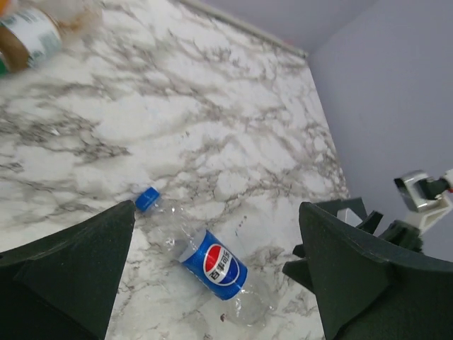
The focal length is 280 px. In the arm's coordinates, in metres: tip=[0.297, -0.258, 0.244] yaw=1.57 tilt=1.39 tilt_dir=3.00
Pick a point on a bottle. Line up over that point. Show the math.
Bottle: pixel (192, 246)
Where the gripper would land: (101, 262)
Error right in the image: about 0.096 m
Error up in the image: about 0.025 m
Image right, in the arm's axes = (cos(yaw), sin(yaw)) = (cos(1.57), sin(1.57)) = (0.001, 1.000)
Image up, in the arm's axes = (-sin(yaw), cos(yaw)) = (-1.000, 0.001)
Move = error right * image right + error up * image up = 0.096 * (0.001, 1.000) + 0.025 * (-1.000, 0.001) = (-0.025, 0.096) m
New position = tip + move = (0.297, -0.258) + (-0.025, 0.096) = (0.272, -0.162) m
Length of the move = sqrt((-0.025)^2 + 0.096^2) = 0.099 m
Lined up to begin with (within 0.02 m)? 0.099 >= 0.02, so no
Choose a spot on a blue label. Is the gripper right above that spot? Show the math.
Blue label: pixel (222, 273)
Where the gripper would land: (101, 262)
Error right in the image: about 0.129 m
Error up in the image: about -0.007 m
Image right, in the arm's axes = (cos(yaw), sin(yaw)) = (cos(1.57), sin(1.57)) = (0.001, 1.000)
Image up, in the arm's axes = (-sin(yaw), cos(yaw)) = (-1.000, 0.001)
Move = error right * image right + error up * image up = 0.129 * (0.001, 1.000) + (-0.007) * (-1.000, 0.001) = (0.007, 0.129) m
New position = tip + move = (0.297, -0.258) + (0.007, 0.129) = (0.304, -0.129) m
Length of the move = sqrt(0.007^2 + 0.129^2) = 0.129 m
Lined up (within 0.02 m)? 0.129 >= 0.02, so no
